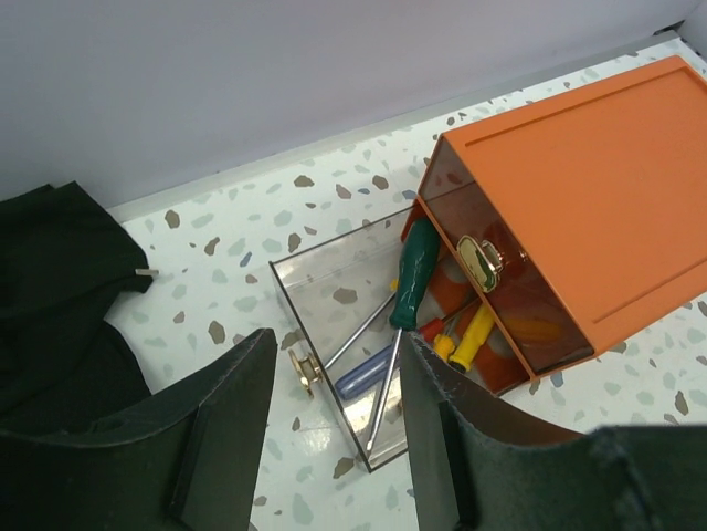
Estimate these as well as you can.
Question: Distance of the blue handle seen at (365, 376) from the lens, in centimeters?
Answer: 33.1 centimeters.

Question: What's the camera depth reading for the long green screwdriver seen at (417, 271), in centimeters?
Answer: 34.7 centimeters.

Question: please estimate depth for the yellow handle seen at (475, 337)
Report lengths in centimeters.
Answer: 35.5 centimeters.

Question: What's the camera depth reading for the surface at (603, 386), in centimeters?
Answer: 37.4 centimeters.

Question: From this vantage point, how far off is the surface at (127, 344), in centimeters?
Answer: 33.5 centimeters.

